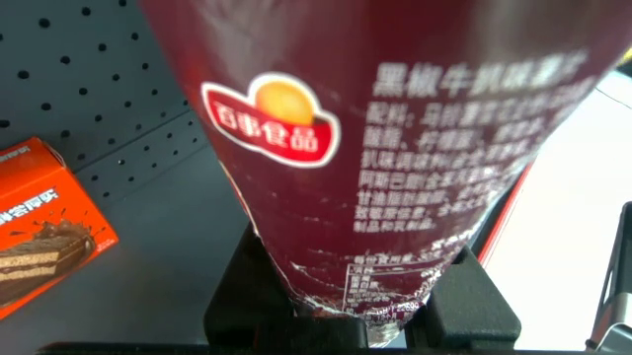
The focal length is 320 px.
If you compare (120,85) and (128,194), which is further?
(128,194)

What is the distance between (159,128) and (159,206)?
0.074 m

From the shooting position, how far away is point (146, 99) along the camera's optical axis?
0.899 ft

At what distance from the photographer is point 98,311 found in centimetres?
24.6

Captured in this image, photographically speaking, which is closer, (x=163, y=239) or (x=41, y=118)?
(x=41, y=118)

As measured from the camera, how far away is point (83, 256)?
256mm

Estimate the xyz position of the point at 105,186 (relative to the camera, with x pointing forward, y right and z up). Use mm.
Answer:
(283, -185, -6)

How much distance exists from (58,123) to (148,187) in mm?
104

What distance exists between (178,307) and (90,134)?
153 millimetres

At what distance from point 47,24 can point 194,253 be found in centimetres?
19.3

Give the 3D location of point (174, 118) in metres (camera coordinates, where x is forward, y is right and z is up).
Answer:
(0.309, -0.135, 0.059)

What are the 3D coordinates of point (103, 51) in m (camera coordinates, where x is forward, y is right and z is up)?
(0.227, -0.150, 0.091)

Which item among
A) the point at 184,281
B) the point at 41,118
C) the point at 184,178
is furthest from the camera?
the point at 184,178

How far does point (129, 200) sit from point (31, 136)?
0.334 ft

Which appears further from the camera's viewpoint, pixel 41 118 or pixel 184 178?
pixel 184 178

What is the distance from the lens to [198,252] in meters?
0.289

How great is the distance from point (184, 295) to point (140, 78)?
7.10 inches

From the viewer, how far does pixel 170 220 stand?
30.3 cm

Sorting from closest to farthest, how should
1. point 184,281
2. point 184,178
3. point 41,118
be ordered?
point 41,118, point 184,281, point 184,178

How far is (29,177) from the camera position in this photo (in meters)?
0.194

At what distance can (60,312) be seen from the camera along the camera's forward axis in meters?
0.241

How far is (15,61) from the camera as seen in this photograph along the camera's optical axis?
192 mm

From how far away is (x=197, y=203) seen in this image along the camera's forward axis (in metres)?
0.319
